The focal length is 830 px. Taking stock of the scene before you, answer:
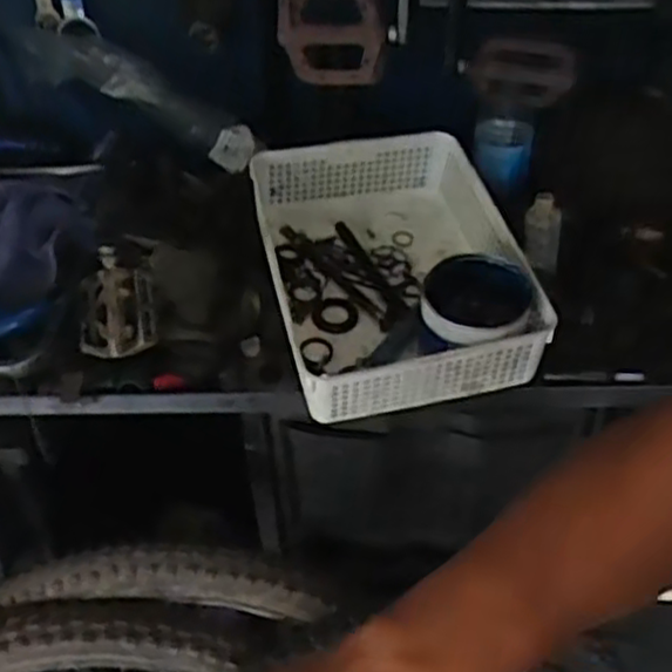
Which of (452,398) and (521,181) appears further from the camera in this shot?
(521,181)

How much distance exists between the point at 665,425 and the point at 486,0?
765 mm

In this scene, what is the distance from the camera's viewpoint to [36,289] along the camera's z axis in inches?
34.17

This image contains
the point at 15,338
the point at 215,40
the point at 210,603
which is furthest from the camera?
the point at 215,40

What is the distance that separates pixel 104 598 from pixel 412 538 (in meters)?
0.361

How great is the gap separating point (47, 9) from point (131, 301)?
43.2 cm

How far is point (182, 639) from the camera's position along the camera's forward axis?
35.69 inches

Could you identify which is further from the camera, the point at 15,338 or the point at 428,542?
the point at 428,542

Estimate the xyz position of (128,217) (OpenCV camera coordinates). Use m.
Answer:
(-0.258, -0.147, 1.022)

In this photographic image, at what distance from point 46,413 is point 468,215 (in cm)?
57.6

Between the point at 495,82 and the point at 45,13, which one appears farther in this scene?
the point at 45,13

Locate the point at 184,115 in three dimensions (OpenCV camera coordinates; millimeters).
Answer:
(-195, -285, 1063)

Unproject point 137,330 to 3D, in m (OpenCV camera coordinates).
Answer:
(-0.202, -0.006, 0.838)

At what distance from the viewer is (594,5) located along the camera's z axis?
106.5 cm

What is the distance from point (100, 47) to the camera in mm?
1000

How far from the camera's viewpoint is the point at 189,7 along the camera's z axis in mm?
1015

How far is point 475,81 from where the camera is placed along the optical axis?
0.885 metres

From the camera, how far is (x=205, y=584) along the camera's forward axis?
36.47 inches

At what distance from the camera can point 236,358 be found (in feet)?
2.968

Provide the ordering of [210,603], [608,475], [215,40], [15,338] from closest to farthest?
[608,475], [15,338], [210,603], [215,40]

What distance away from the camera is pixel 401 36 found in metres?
0.786

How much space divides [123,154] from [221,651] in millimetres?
659

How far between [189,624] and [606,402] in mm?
505
